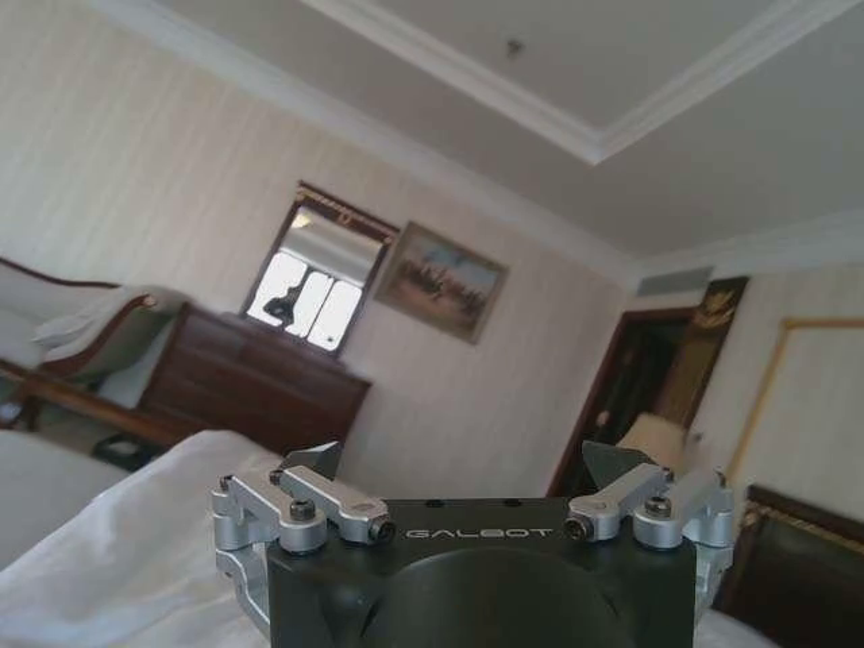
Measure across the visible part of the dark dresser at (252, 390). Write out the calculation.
Physical span ~ 111.9 cm
Edge pixels: (164, 350), (346, 433)
Span in the image = sqrt((346 - 164)**2 + (433 - 350)**2) = 200 px
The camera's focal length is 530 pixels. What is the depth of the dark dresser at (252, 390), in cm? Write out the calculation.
Distance from the camera = focal length * physical span / span in the image = 530 * 111.9 / 200 = 296.5 cm
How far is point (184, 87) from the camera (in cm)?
341.6
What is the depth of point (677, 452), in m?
2.56
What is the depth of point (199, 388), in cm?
297.5
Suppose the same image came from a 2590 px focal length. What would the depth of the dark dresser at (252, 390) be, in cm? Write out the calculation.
Distance from the camera = focal length * physical span / span in the image = 2590 * 111.9 / 200 = 1449.1 cm
